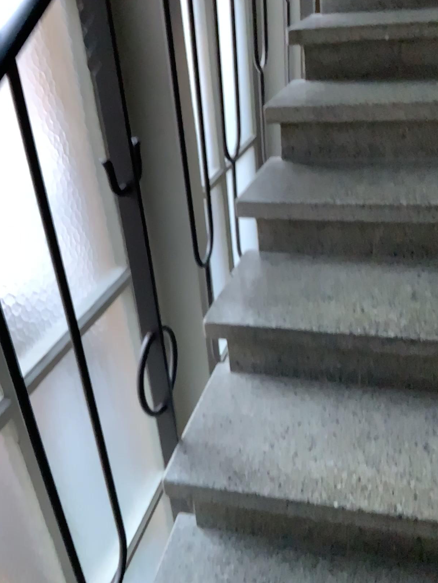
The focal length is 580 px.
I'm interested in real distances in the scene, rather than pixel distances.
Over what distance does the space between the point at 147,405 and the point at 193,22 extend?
1.53 meters

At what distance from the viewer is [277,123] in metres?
1.69

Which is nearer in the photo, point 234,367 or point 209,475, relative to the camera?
point 209,475

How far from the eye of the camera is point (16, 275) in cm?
134

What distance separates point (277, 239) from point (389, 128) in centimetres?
45

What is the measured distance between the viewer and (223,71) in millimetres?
2828

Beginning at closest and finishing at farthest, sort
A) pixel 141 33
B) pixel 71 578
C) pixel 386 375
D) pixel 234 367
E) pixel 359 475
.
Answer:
pixel 71 578
pixel 359 475
pixel 386 375
pixel 234 367
pixel 141 33

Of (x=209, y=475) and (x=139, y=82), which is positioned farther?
(x=139, y=82)

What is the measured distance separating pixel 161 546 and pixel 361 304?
1.38 m

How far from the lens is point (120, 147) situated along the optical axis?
93cm

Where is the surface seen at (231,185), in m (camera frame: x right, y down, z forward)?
(0.06, -0.49, 2.69)

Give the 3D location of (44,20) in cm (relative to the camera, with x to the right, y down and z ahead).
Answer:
(-46, -71, 154)

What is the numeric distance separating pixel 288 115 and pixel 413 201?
1.52 ft

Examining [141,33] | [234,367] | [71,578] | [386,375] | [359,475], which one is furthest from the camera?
[141,33]

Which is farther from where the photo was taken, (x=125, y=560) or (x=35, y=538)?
(x=125, y=560)

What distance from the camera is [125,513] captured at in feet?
6.58

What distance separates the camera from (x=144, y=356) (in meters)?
1.12

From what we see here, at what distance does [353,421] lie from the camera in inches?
47.1

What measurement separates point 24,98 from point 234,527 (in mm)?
1158

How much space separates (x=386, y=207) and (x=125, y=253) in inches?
26.5

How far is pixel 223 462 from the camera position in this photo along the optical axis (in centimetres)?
113

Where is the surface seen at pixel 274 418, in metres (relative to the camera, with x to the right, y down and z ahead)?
(0.12, 0.27, 1.22)

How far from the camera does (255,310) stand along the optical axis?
130 centimetres
